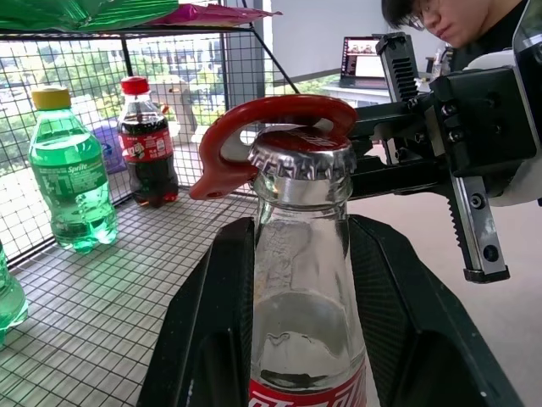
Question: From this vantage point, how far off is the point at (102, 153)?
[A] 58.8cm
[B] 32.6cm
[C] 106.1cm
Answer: [B]

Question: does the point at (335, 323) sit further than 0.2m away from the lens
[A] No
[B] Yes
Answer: [A]

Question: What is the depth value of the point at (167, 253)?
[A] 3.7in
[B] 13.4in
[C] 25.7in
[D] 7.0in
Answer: [B]

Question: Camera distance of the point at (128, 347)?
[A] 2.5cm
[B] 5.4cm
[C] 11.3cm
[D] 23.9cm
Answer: [D]

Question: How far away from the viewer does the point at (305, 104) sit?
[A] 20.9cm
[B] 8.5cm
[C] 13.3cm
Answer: [B]

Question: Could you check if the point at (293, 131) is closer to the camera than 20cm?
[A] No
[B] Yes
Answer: [B]

